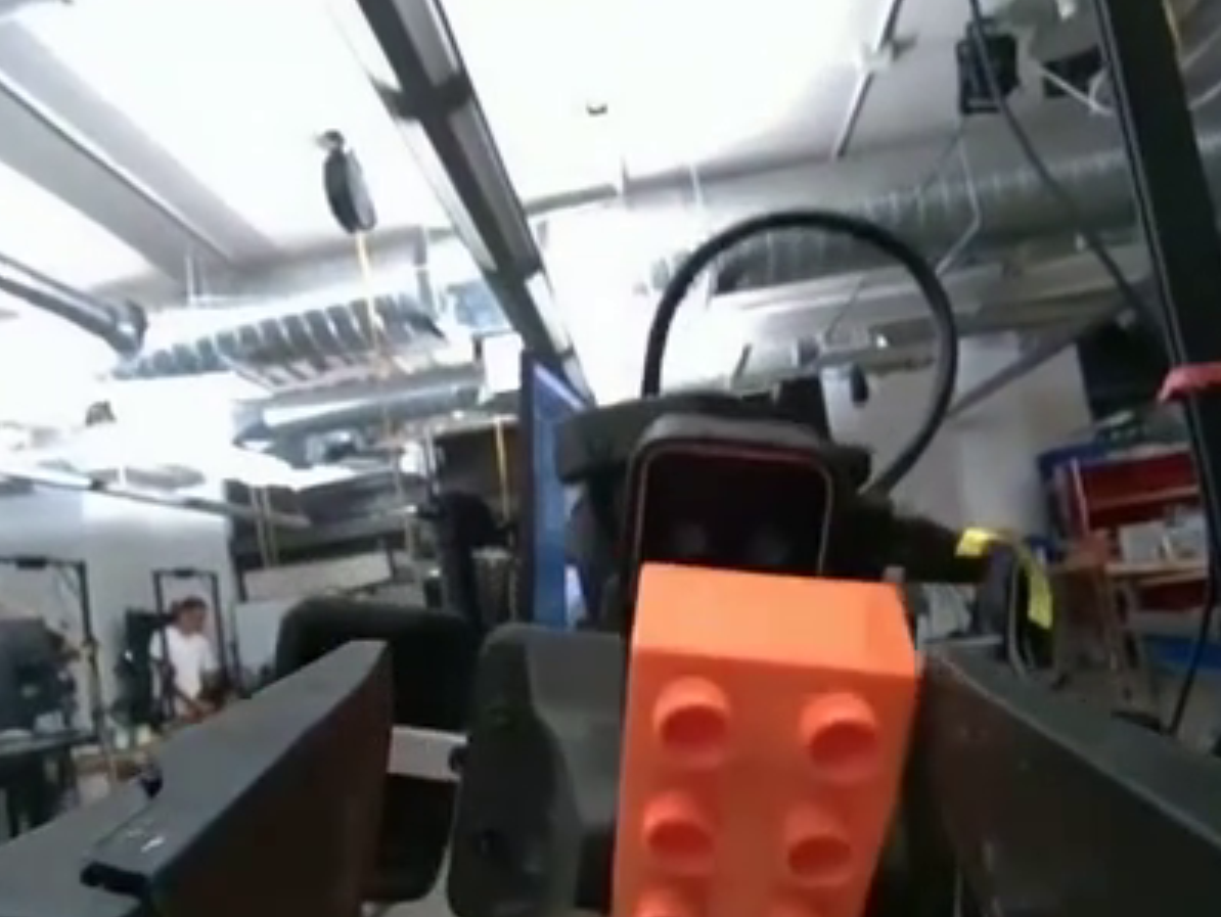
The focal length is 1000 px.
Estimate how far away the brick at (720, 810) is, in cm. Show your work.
Real size ≈ 3.2 cm
Endpoints: (620, 802), (889, 825)
Size in pixels = √((889 − 620)² + (825 − 802)²) = 270 px
Distance = focal length × real size ÷ size in pixels = 1000 × 3.2 ÷ 270 = 11.9 cm
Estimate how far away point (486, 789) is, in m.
0.19
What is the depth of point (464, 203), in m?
2.64
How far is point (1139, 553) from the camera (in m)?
4.69
